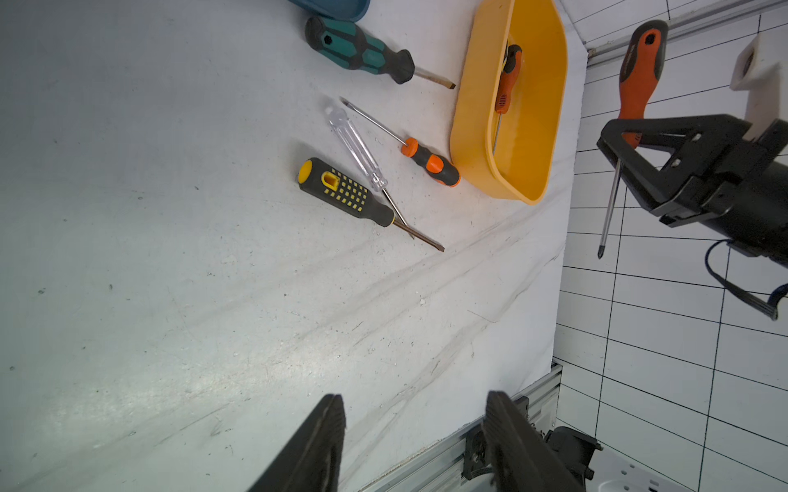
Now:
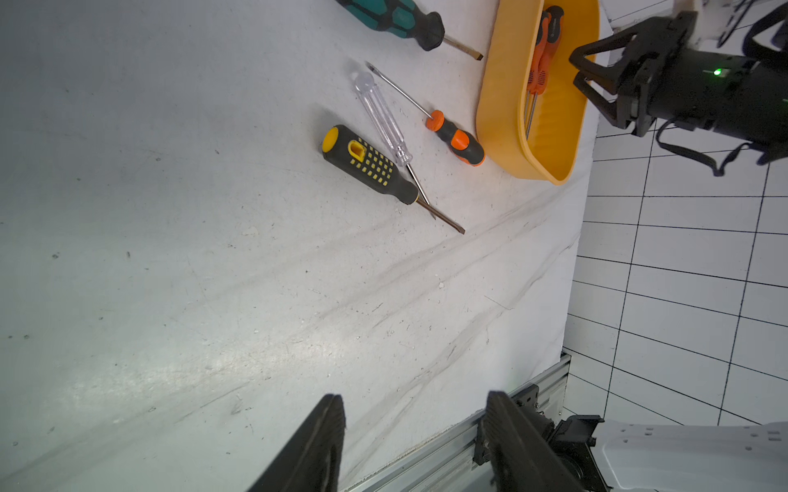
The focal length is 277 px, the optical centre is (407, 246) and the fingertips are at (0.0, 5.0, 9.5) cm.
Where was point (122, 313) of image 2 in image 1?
[103, 342]
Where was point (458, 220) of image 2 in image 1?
[437, 238]
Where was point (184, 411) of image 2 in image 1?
[164, 434]
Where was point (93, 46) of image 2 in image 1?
[81, 101]
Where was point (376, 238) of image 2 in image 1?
[354, 259]
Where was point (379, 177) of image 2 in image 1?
[354, 203]
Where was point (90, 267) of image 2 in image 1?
[74, 300]
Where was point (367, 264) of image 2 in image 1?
[346, 284]
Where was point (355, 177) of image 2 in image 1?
[331, 204]
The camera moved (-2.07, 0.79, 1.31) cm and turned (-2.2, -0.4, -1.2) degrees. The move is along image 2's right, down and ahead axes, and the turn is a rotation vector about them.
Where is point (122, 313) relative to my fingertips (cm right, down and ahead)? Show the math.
In image 1: (103, 342)
Lens distortion: small
Corrected for the turn = (103, 342) rotated by (2.2, 0.4, 1.2) degrees = (109, 323)
Disparity in x = 109 - 122 = -13 px
Pixels from centre = 109 - 407 = -298 px
Depth = (focal length * move right - pixels from centre * move ahead) / disparity = (277 * (-2.07) - (-298) * 1.31) / (-13) = (-573.39 - (-390.38)) / (-13) = -183.01 / (-13) = 14.1 cm
Right of the camera ~ -14.6 cm
Down from the camera ~ 3.2 cm
From the fingertips = (right, down, depth) - fingertips = (-14.6, 3.2, 14.1) - (0.0, 5.0, 9.5) = (-14.6, -1.8, 4.6) cm
Between the fingers? no
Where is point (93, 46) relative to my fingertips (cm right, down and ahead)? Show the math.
In image 1: (81, 101)
Lens distortion: small
Corrected for the turn = (81, 101) rotated by (2.2, 0.4, 1.2) degrees = (82, 81)
Disparity in y = 81 - 46 = 35 px
Pixels from centre = 81 - 246 = -165 px
Depth = (focal length * move down - pixels from centre * move ahead) / disparity = (277 * 0.79 - (-165) * 1.31) / 35 = (218.83 - (-216.15)) / 35 = 434.98 / 35 = 12.4 cm
Right of the camera ~ -14.1 cm
Down from the camera ~ -8.4 cm
From the fingertips = (right, down, depth) - fingertips = (-14.1, -8.4, 12.4) - (0.0, 5.0, 9.5) = (-14.1, -13.4, 2.9) cm
Between the fingers? no
